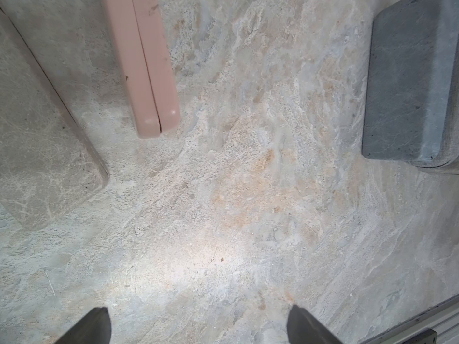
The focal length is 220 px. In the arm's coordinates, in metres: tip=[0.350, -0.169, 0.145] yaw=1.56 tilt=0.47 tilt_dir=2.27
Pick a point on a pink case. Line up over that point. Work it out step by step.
Pink case: at (131, 4)
Going straight down, the gripper lands at: (153, 223)
Gap right in the picture ≈ -0.019 m
Gap up in the picture ≈ 0.140 m
Picture right, in the arm's axes = (cos(yaw), sin(yaw)) = (cos(1.56), sin(1.56)) = (0.011, 1.000)
Picture up, in the arm's axes = (-sin(yaw), cos(yaw)) = (-1.000, 0.011)
Move = gap right * picture right + gap up * picture up = -0.019 * (0.011, 1.000) + 0.140 * (-1.000, 0.011) = (-0.140, -0.017) m
New position = tip + move = (0.350, -0.169) + (-0.140, -0.017) = (0.210, -0.186) m
Length of the move = sqrt((-0.140)^2 + (-0.017)^2) = 0.141 m
Lined up before moving (within 0.02 m)? 0.141 >= 0.02, so no
